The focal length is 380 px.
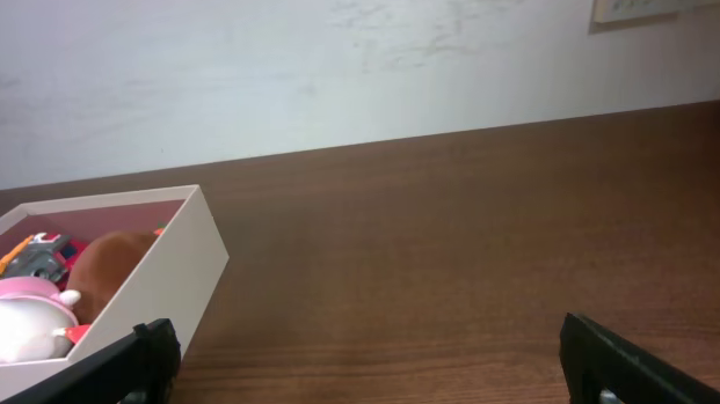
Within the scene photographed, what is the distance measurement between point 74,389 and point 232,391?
0.241m

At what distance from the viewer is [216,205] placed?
51.5 cm

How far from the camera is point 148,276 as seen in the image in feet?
0.895

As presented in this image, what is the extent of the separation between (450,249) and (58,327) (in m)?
0.323

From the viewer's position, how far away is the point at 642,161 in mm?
476

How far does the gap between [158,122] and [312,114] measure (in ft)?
0.824

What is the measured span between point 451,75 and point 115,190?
1.847 feet

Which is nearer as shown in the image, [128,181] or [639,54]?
[639,54]

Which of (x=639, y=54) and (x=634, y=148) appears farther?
(x=639, y=54)

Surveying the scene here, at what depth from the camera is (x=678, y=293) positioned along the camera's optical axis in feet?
0.986

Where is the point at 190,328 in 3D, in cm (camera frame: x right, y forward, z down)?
(-14.5, 32.1, 10.9)

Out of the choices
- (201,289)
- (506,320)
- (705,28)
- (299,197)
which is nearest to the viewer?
(506,320)

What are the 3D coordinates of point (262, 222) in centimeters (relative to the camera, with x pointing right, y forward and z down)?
(-12.0, 46.4, 2.6)

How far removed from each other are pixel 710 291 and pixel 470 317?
0.628 feet

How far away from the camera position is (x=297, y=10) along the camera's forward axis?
52.3 centimetres

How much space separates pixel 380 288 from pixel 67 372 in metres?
0.291

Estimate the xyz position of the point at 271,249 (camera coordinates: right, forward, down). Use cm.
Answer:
(-9.8, 41.7, 5.3)

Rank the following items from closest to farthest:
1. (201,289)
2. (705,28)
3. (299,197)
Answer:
(201,289), (299,197), (705,28)

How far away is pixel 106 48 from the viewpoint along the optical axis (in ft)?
1.784

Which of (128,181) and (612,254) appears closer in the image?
(612,254)

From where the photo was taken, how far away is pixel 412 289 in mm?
341

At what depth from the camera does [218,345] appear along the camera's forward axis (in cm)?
31.3

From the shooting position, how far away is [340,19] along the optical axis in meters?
0.529
